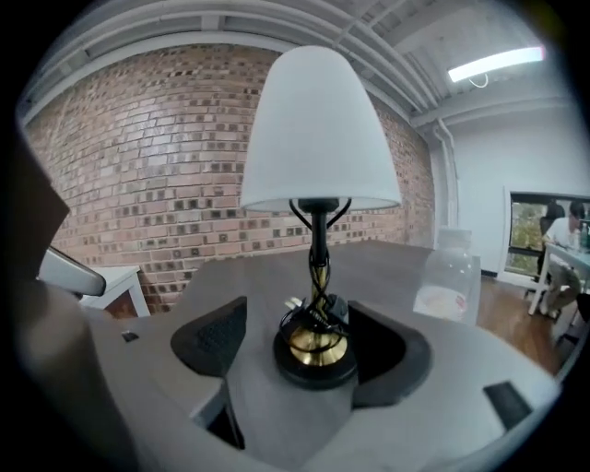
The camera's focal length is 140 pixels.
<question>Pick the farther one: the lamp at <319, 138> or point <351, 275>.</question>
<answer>point <351, 275></answer>
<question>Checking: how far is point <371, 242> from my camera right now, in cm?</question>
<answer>~94.6cm</answer>
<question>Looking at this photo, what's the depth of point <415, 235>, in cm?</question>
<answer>~151.8cm</answer>
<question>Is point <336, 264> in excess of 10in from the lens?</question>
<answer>yes</answer>
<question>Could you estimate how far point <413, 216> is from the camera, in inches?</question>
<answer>~57.1in</answer>
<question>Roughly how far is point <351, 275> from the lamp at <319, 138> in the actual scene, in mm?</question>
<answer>~456mm</answer>
